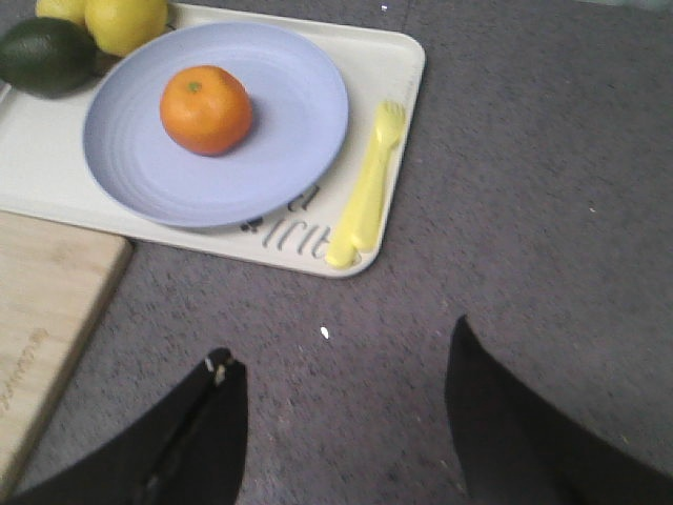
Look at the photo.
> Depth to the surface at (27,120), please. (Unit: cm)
48.5 cm
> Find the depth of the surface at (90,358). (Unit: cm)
37.9 cm
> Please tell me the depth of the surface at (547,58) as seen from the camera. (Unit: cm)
49.4 cm
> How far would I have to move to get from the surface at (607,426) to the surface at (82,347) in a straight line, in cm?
36.9 cm
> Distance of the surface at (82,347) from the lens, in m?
0.381 m
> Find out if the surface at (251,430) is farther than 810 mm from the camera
Nope
